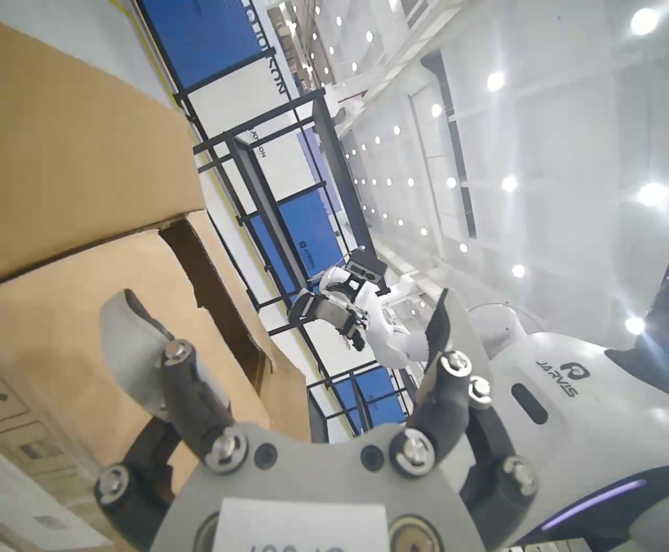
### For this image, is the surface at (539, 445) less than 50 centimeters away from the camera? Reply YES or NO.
YES.

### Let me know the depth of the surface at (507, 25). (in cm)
302.1 centimeters.

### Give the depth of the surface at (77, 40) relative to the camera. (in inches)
53.7 inches.

